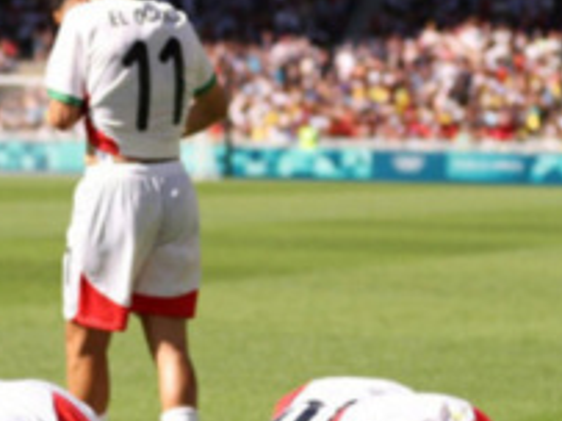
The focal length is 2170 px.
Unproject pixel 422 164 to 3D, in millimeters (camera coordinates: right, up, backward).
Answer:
(3138, 1014, -48151)

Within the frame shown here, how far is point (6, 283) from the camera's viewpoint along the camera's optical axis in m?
19.8

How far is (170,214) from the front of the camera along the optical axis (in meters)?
9.01

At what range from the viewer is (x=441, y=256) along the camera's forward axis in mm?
23996

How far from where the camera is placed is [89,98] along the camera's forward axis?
886cm

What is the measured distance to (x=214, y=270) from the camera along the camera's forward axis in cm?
2170

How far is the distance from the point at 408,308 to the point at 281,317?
134 cm

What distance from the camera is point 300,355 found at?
14.4 m

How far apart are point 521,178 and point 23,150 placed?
434 inches

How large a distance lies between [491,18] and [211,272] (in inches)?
1309

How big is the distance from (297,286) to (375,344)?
15.3ft

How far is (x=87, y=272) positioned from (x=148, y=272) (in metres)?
0.28

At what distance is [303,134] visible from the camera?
4907 centimetres

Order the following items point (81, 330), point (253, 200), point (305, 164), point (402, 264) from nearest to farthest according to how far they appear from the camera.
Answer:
point (81, 330) < point (402, 264) < point (253, 200) < point (305, 164)

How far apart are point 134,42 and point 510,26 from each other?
45.0 metres

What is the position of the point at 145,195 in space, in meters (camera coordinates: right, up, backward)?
(-0.56, 0.06, -8.92)

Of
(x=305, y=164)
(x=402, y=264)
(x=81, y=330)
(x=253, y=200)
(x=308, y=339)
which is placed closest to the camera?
(x=81, y=330)

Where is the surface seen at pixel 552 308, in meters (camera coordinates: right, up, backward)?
(2.27, -0.82, -18.05)

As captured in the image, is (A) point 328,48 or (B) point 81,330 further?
(A) point 328,48

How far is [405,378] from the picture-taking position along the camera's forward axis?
44.3ft

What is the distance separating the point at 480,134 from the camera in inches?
1942

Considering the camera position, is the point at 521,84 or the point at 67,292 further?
the point at 521,84

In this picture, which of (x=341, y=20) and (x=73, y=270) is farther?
(x=341, y=20)
